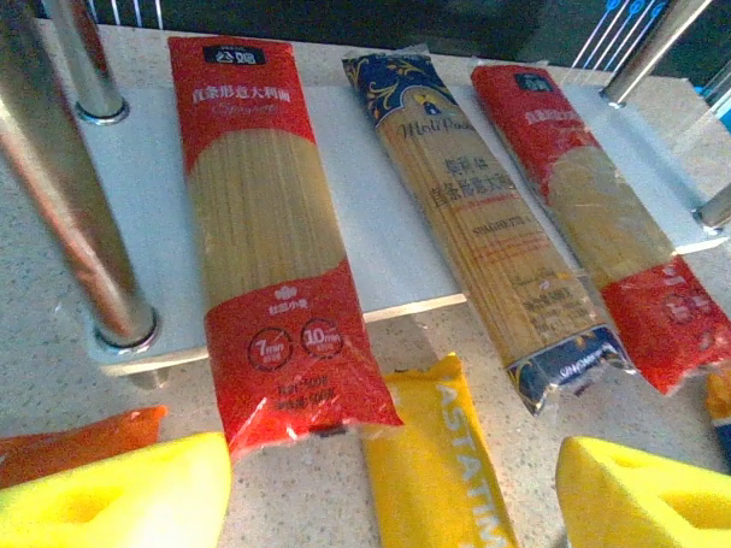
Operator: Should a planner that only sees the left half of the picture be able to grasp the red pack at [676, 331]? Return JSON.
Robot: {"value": "no"}
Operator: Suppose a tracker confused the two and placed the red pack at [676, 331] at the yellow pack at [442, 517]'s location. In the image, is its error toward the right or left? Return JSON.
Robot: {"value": "left"}
